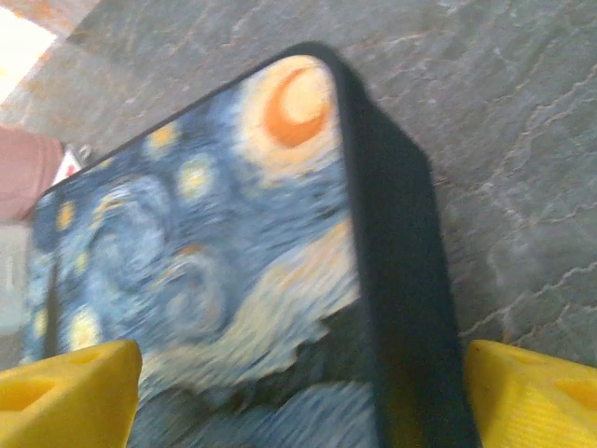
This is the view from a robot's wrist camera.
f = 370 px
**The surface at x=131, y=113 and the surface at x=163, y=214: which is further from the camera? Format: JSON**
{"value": "surface at x=131, y=113"}

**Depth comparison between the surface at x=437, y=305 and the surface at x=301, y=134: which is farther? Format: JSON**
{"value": "surface at x=437, y=305"}

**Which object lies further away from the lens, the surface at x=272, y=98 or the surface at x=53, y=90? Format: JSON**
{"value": "surface at x=53, y=90"}

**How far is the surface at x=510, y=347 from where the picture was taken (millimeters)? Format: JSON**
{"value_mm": 86}

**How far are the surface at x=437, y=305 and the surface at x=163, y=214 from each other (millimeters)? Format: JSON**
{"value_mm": 89}

